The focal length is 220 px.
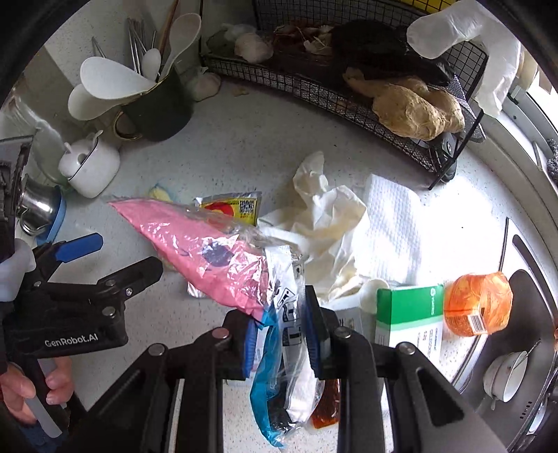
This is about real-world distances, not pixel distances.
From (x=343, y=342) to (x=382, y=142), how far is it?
9.26 inches

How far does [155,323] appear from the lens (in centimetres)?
18.4

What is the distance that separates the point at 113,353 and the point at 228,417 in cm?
16.1

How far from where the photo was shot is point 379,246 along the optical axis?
18.0cm

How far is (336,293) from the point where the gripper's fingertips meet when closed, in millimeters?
50

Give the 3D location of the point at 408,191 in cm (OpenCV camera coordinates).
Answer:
(12.5, -4.6, 17.9)

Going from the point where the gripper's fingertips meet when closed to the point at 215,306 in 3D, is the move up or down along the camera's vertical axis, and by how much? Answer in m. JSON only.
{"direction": "down", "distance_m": 0.027}

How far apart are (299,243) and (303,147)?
124 millimetres

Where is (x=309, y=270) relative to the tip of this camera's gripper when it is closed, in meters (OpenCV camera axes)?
(0.019, -0.013, 0.023)

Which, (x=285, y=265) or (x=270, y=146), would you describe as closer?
(x=285, y=265)

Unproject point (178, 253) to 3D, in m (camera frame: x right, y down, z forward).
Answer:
(-0.044, 0.006, 0.084)

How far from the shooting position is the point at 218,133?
24.5 cm

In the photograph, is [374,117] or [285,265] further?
[374,117]

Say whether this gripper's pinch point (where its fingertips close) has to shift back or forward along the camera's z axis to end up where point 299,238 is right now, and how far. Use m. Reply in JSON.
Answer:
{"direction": "forward", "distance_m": 0.036}

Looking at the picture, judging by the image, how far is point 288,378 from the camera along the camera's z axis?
0.09 meters

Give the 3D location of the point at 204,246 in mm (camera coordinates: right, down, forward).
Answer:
(-34, 4, 91)

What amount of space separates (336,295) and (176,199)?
19.6 centimetres

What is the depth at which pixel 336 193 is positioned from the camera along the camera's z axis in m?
0.16

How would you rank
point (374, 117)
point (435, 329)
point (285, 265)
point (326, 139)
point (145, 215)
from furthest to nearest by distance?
1. point (326, 139)
2. point (374, 117)
3. point (435, 329)
4. point (285, 265)
5. point (145, 215)

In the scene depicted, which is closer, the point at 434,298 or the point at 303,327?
the point at 303,327

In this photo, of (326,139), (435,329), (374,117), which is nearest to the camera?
(435,329)

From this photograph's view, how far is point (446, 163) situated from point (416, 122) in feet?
0.20

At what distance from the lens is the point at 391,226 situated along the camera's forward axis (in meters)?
0.18

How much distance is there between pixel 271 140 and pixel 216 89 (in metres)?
0.15

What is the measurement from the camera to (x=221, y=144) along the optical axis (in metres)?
0.24

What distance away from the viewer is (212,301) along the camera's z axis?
18.7cm

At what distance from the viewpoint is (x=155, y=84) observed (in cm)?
18.1
